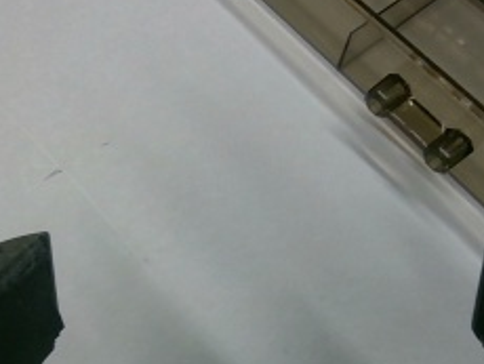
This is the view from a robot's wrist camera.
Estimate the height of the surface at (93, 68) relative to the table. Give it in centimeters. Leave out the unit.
0.0
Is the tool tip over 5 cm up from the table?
No
